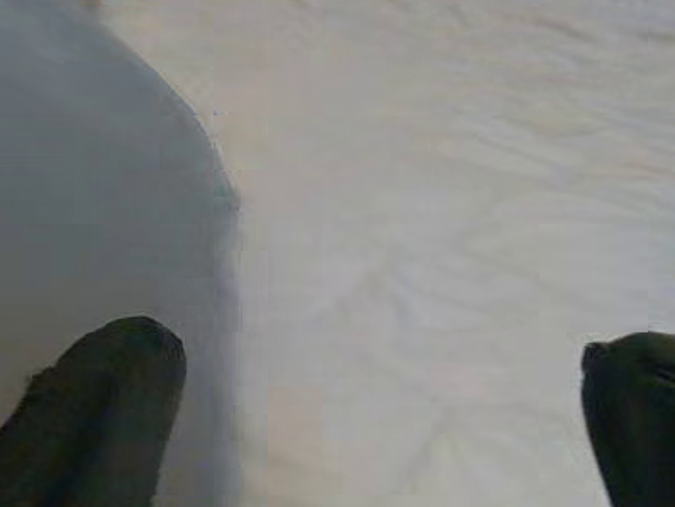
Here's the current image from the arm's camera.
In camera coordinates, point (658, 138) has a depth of 54.6 cm.
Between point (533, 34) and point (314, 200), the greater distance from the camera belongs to point (533, 34).
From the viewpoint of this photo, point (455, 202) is 46.1 cm away.
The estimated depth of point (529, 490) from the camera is 27.3 cm.
